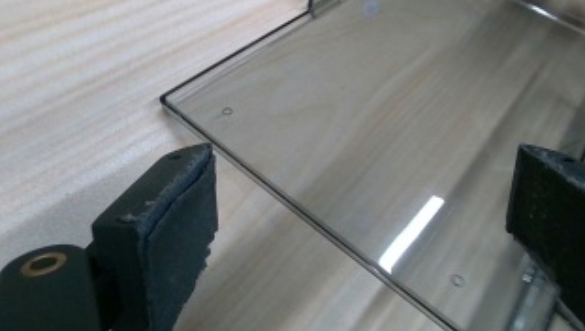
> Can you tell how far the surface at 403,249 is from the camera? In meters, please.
0.149 meters, roughly.
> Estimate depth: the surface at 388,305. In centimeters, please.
Close to 13.9 centimeters.
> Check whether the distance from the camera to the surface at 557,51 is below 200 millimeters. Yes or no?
no
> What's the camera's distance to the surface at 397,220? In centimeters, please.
I'd say 15.3 centimeters.
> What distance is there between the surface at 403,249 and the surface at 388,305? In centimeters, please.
Roughly 2.1 centimeters in a straight line.
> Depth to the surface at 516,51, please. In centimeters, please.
22.2 centimeters from the camera.
